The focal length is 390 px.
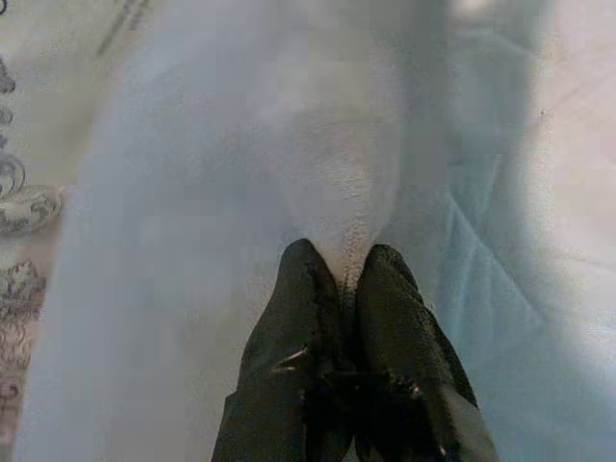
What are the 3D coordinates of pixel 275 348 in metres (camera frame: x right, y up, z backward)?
(-0.005, -0.020, -0.065)

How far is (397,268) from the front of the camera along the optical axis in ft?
0.256

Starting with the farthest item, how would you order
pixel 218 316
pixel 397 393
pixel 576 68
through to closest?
pixel 576 68
pixel 218 316
pixel 397 393

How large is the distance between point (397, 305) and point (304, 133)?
0.050 metres

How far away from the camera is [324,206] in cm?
8.7

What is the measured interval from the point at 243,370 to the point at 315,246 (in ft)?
0.097

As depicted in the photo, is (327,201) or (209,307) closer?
(327,201)

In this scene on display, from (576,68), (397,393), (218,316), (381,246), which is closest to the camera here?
(397,393)

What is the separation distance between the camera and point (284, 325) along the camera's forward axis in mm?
68

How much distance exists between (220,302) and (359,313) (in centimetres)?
4.9

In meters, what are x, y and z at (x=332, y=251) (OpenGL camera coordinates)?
(0.006, -0.005, -0.083)

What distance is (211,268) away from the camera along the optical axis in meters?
0.112

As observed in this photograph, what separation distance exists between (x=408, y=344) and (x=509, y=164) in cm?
13.5

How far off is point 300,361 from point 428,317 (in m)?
0.024

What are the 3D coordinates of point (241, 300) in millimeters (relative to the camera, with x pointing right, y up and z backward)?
(-17, -19, -106)

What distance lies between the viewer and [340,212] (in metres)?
0.085

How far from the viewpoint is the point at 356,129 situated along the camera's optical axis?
9.5cm

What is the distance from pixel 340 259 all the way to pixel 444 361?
2.9cm

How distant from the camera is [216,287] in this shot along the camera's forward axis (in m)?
0.110

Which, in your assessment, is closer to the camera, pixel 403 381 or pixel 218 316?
pixel 403 381

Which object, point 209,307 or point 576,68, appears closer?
point 209,307

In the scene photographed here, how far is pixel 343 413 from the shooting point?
63 millimetres

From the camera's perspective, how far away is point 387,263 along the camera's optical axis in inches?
3.11
